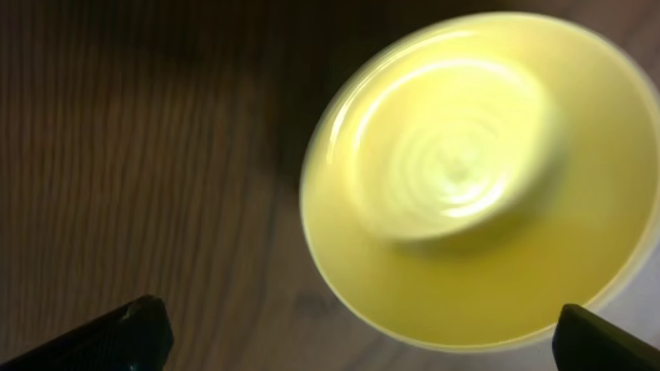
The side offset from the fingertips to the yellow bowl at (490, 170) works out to 5.7 centimeters right.
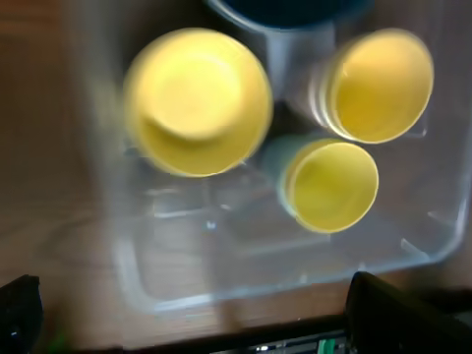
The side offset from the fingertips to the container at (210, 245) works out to 2.7 centimeters right.
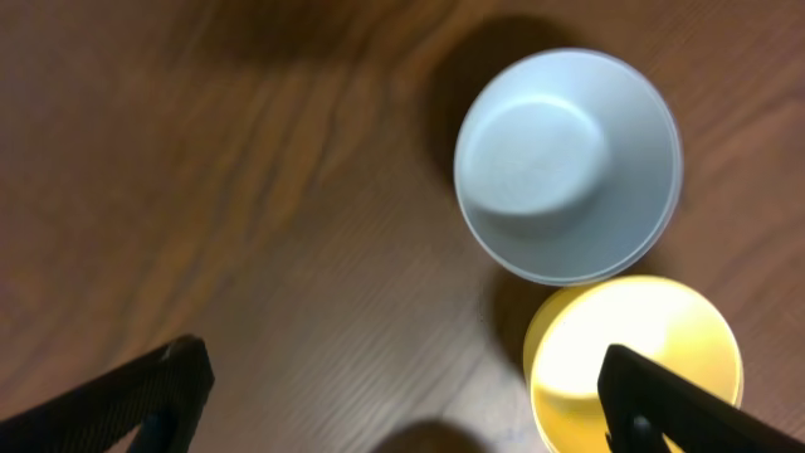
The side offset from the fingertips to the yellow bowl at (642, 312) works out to 15.3 centimeters right.
